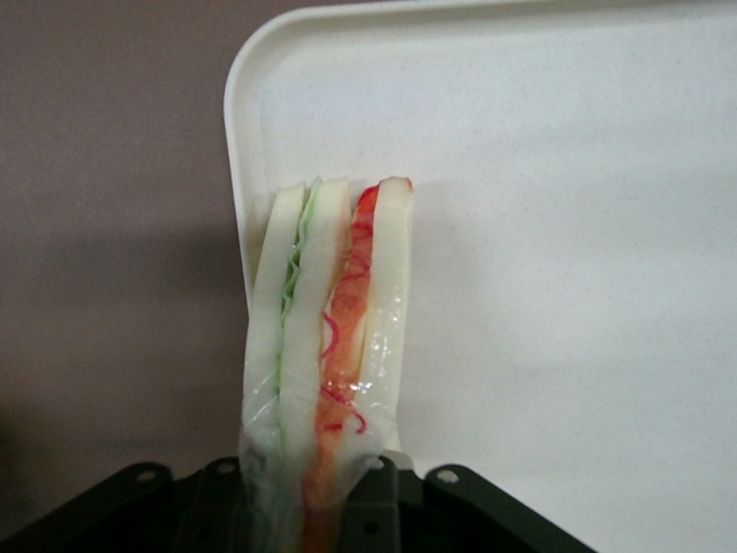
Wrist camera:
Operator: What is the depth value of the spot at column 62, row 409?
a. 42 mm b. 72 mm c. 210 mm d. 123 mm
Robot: c.
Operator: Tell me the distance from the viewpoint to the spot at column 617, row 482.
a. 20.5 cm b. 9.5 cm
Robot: a.
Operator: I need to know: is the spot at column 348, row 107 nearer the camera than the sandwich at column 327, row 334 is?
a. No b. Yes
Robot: a.
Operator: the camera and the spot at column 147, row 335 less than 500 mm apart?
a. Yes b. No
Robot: a.
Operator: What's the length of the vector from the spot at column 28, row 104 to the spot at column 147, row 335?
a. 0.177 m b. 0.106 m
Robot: b.
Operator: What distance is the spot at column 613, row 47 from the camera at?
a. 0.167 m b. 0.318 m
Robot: a.
